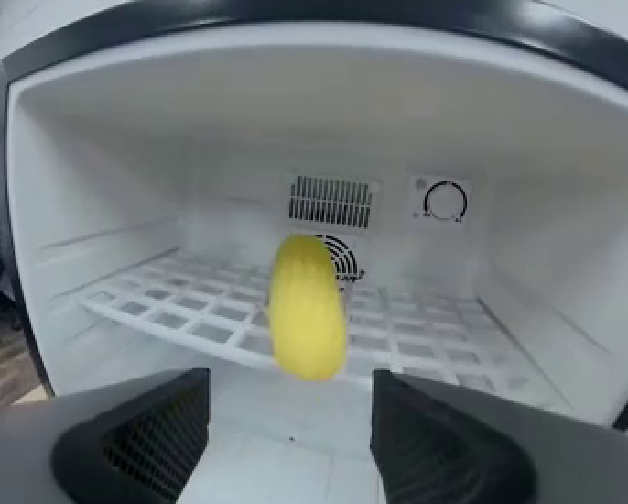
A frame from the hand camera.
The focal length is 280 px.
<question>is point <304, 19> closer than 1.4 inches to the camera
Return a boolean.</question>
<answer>False</answer>
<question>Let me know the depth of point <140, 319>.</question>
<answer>6.8 inches from the camera.</answer>
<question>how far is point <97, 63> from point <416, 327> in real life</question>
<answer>Roughly 10.7 inches.</answer>
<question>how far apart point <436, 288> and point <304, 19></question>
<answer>Looks like 11.5 inches.</answer>
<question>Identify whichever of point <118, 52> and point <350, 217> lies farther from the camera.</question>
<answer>Point <350, 217> lies farther out.</answer>
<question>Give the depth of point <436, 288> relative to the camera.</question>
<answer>Close to 11.8 inches.</answer>
